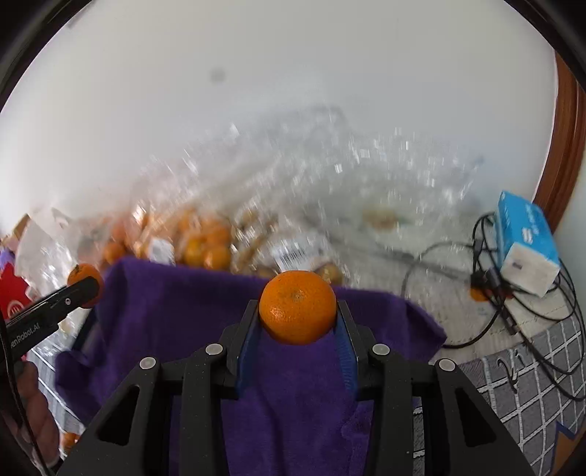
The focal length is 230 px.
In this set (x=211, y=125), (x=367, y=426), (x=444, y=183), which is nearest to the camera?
(x=367, y=426)

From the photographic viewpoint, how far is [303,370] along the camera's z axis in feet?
0.531

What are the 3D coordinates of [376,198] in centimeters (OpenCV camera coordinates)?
(8.1, -5.3, 22.0)

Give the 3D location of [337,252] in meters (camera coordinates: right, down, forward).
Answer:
(0.036, 0.003, 0.207)

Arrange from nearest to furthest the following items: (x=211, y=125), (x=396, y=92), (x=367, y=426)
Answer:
(x=367, y=426) < (x=396, y=92) < (x=211, y=125)

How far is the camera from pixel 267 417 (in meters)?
0.135

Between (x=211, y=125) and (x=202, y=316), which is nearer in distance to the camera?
(x=202, y=316)

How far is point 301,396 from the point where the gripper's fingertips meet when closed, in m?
0.078

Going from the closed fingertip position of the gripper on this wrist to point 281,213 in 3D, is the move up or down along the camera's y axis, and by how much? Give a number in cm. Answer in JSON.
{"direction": "up", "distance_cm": 7.3}

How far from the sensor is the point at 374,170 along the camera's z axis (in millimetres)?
197

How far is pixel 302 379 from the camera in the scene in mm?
157

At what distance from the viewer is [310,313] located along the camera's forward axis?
10.0 cm

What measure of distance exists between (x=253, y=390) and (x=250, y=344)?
10.1cm

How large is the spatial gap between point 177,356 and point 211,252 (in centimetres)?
12.0

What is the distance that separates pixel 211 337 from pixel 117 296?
5.90 inches

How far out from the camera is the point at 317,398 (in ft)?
0.472

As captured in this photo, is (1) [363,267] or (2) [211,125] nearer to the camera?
(1) [363,267]

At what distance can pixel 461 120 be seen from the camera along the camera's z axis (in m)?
0.202

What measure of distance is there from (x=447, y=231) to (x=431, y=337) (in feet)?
0.427

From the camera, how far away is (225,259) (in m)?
0.243

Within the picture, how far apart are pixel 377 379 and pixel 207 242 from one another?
231 mm

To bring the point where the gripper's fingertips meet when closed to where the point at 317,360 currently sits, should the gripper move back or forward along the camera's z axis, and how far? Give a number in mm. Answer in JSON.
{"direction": "forward", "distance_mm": 37}

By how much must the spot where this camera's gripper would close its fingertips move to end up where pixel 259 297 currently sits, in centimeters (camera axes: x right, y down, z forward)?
(-3.5, 0.6, 6.5)

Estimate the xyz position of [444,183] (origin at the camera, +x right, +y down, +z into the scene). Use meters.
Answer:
(0.140, -0.063, 0.177)

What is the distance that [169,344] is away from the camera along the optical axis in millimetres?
183

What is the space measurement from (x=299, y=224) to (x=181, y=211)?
0.163 meters
